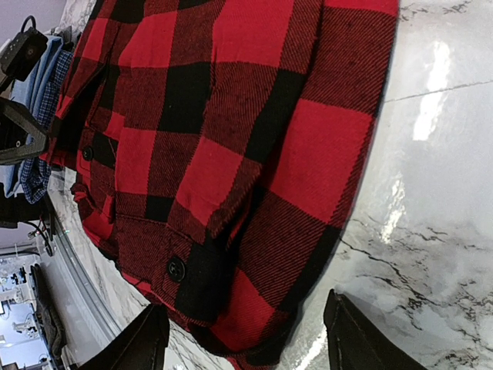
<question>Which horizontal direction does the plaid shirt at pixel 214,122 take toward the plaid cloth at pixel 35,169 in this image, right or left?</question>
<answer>left</answer>
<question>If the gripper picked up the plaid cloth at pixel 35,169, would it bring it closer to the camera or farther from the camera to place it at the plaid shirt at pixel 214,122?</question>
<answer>closer</answer>
